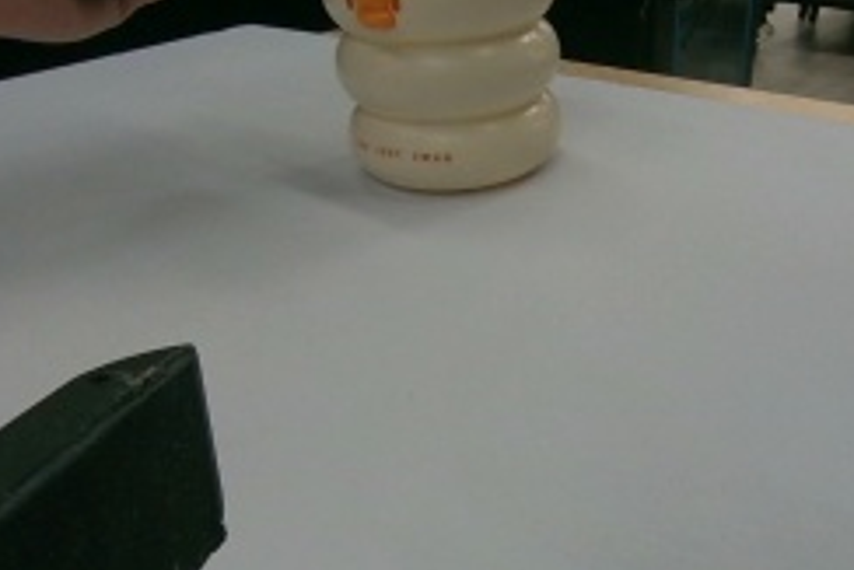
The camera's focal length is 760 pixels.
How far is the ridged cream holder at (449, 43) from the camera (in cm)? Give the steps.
True size ≈ 9.2 cm
Opposite edges: (341, 78), (551, 78)
Size in pixels = 551 - 341 = 210 px
Distance = focal length · true size / size in pixels = 760 · 9.2 / 210 = 33.3 cm
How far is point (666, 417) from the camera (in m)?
0.216
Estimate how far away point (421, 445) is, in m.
0.211
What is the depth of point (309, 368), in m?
0.243
